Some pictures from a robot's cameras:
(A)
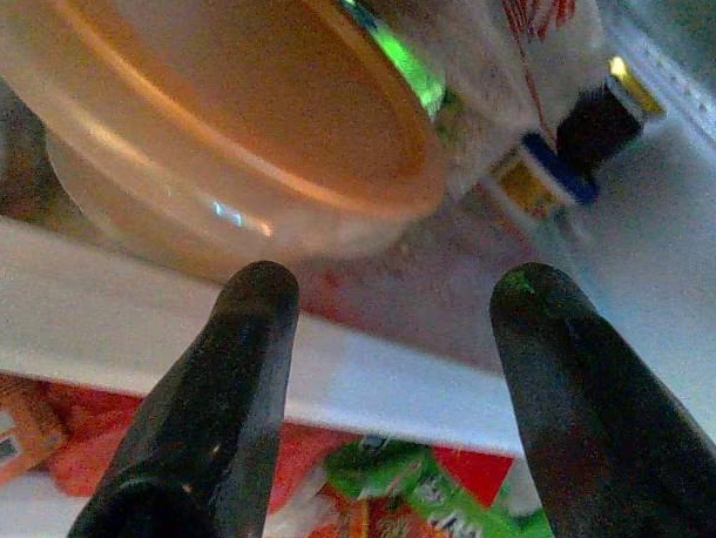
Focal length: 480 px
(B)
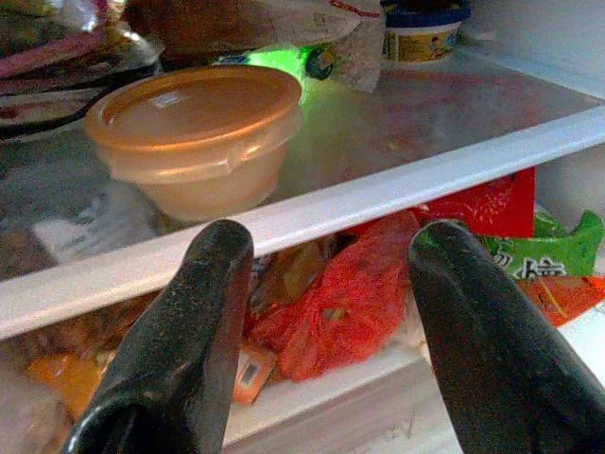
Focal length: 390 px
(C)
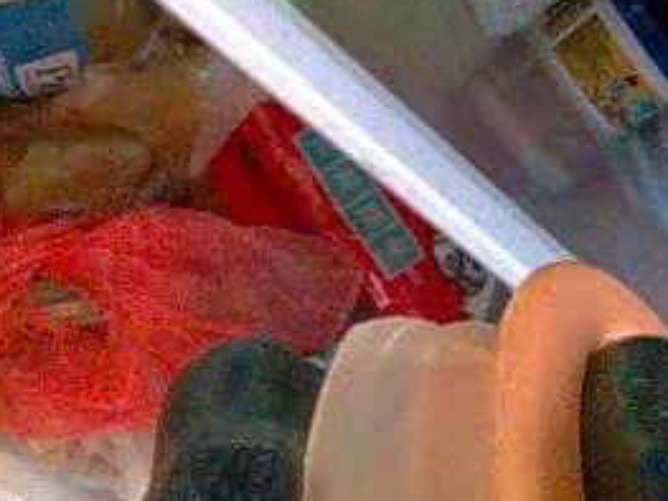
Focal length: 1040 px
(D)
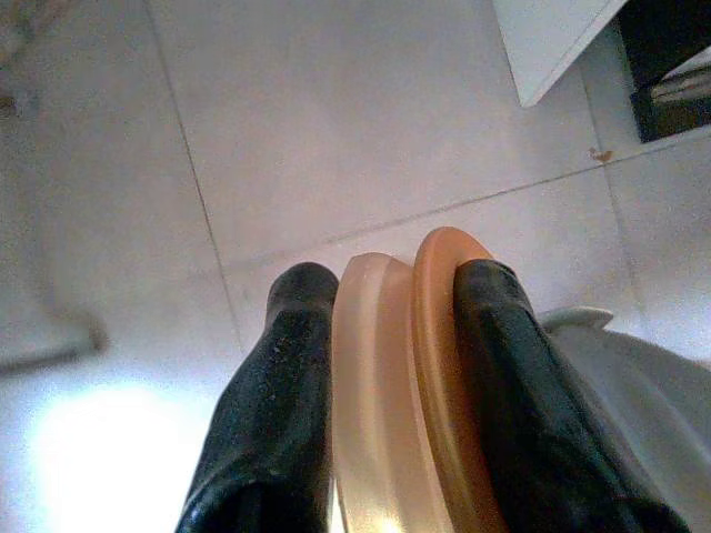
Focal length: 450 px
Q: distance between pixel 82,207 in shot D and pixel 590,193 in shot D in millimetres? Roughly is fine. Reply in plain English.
About 840 mm, straight-line.

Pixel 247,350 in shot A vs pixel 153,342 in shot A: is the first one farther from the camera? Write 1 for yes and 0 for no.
0

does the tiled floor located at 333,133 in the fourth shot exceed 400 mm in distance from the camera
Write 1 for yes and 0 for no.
1

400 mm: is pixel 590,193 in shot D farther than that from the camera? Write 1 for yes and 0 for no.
1

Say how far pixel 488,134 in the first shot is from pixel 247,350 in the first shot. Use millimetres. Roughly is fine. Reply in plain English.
My estimate is 291 mm.

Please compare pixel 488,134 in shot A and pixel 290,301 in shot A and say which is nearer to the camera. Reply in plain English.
Pixel 290,301 in shot A is closer to the camera.

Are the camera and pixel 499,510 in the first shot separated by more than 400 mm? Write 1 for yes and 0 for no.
0

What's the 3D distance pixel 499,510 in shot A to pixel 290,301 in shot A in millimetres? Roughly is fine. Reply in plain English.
Looks like 275 mm.

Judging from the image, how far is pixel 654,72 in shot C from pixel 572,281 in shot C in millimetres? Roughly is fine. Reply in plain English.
Best guess: 482 mm.

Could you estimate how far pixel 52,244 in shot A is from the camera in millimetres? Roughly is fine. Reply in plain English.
About 104 mm.

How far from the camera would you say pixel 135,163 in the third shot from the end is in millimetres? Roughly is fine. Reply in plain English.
That's 208 mm.

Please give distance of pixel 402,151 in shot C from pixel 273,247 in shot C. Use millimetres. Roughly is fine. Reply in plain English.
They're about 108 mm apart.

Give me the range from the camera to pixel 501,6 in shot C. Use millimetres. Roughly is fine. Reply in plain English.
About 495 mm from the camera.

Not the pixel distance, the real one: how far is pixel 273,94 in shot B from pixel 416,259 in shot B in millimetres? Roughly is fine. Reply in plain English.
About 196 mm apart.

